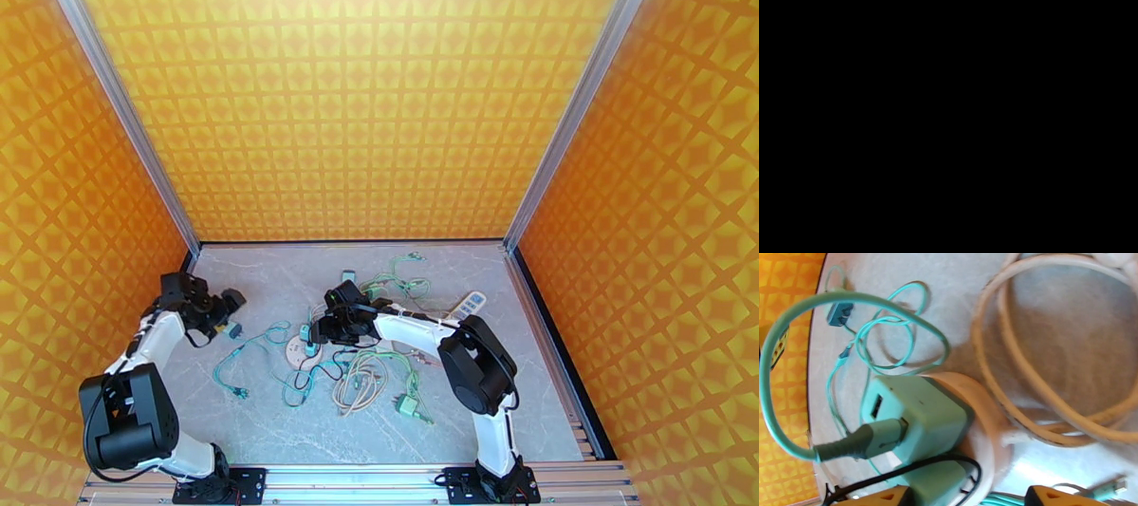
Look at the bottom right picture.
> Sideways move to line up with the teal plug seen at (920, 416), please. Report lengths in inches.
0.9 to the left
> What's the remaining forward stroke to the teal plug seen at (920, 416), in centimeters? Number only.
1.3
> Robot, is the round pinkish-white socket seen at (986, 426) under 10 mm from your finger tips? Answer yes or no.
No
